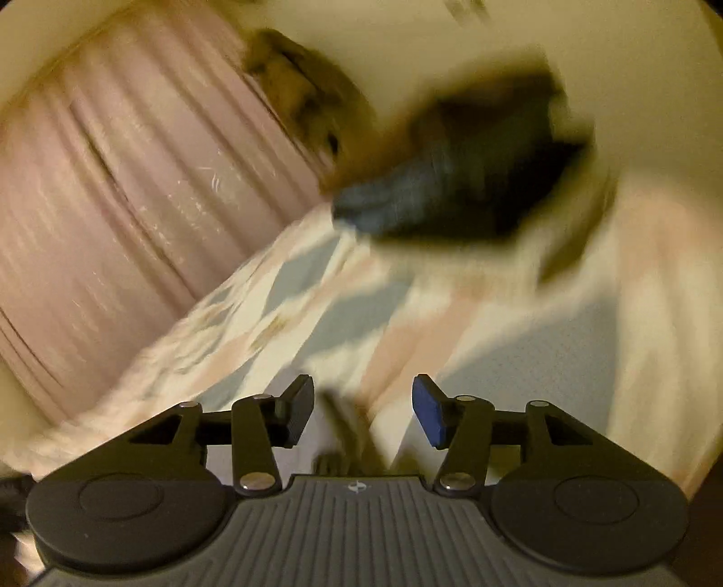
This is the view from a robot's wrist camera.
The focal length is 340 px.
**Question:** Looking at this photo, what's the depth of point column 345, row 52?
**Answer:** That's 1565 millimeters.

**Question:** If you measured from the camera, would point column 476, row 174 or point column 381, row 48 be closer?
**Answer:** Point column 476, row 174, I think.

**Question:** How far off is point column 134, row 383 from whoever took this picture?
**Answer:** The depth is 1141 millimeters.

